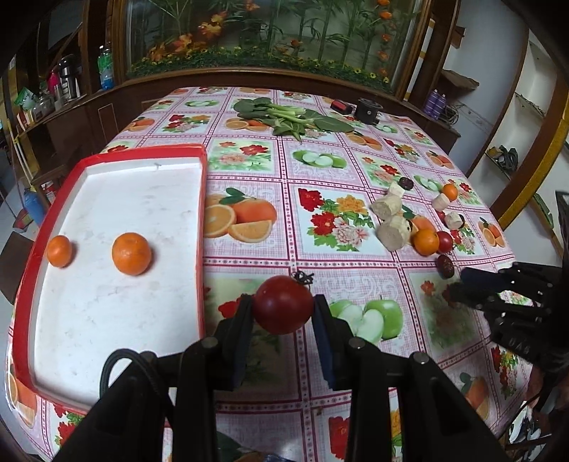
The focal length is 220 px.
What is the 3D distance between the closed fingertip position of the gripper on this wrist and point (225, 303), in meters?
0.061

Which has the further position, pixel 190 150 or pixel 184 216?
pixel 190 150

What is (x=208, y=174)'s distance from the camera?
10.27 inches

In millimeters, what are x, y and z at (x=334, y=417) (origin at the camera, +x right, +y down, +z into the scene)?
(39, 129, 122)

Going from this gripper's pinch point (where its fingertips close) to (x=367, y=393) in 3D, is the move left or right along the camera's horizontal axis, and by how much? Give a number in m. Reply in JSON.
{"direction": "right", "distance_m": 0.026}

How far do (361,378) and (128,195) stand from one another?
28.3 centimetres

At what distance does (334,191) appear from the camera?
10.82 inches

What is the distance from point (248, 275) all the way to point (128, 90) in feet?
4.668

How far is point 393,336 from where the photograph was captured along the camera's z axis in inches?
6.64

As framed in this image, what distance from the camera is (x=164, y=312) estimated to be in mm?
149

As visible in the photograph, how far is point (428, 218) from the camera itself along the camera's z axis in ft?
0.932

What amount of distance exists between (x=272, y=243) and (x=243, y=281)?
0.050 m

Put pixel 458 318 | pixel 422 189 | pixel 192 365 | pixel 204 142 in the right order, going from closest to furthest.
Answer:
pixel 192 365 → pixel 458 318 → pixel 204 142 → pixel 422 189

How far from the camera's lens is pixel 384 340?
166 millimetres

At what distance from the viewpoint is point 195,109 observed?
0.395 metres

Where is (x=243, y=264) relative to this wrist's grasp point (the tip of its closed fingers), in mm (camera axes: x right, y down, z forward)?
(-34, -17, 62)

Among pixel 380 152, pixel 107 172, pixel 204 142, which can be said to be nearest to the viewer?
pixel 107 172

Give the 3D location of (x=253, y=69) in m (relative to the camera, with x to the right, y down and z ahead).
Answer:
(-0.154, -0.957, 0.897)

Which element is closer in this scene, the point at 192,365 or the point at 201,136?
the point at 192,365

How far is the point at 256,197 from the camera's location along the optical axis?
0.248m

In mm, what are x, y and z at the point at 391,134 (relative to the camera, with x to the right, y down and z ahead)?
(293, -296, 479)

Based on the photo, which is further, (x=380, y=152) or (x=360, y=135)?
(x=360, y=135)

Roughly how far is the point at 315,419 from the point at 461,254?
303mm

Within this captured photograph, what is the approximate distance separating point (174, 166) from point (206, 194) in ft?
0.252

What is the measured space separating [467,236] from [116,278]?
0.494 metres

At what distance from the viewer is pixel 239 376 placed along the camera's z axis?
0.072 meters

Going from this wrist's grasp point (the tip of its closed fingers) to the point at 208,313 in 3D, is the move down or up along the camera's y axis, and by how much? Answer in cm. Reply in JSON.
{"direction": "down", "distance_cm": 2.0}
